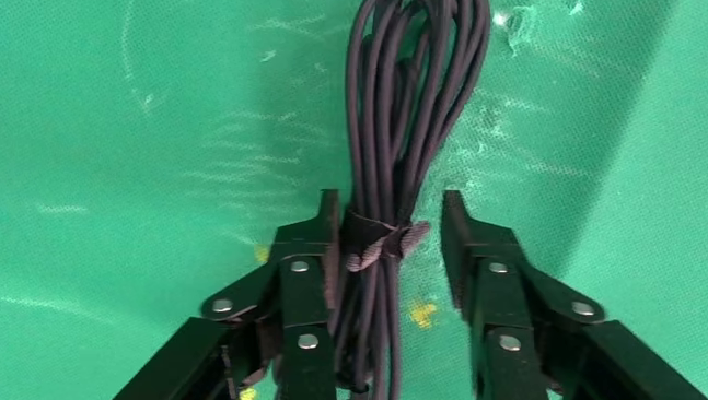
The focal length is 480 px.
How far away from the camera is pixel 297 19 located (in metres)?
0.17

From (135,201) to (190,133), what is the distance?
3.5 cm

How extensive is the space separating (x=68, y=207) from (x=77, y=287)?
3.4 centimetres

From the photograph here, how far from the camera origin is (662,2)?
6.33 inches

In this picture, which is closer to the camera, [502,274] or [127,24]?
[502,274]

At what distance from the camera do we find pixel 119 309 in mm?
195

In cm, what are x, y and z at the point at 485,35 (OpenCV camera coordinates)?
(4.1, -5.2, 14.8)

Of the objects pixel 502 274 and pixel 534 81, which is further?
pixel 534 81

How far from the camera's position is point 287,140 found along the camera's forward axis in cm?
17.7

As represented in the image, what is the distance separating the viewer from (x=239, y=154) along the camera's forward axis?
0.18m

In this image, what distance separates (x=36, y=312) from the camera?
19.7 cm

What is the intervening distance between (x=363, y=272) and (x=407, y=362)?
59 mm

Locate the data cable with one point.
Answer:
[410,93]

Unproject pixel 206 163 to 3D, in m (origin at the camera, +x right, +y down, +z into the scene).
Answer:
(-0.055, -0.014, 0.181)

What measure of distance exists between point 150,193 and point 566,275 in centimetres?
16.4

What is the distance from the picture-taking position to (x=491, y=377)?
0.283 ft

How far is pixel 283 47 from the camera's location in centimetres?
17.0

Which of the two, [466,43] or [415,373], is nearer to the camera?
[466,43]
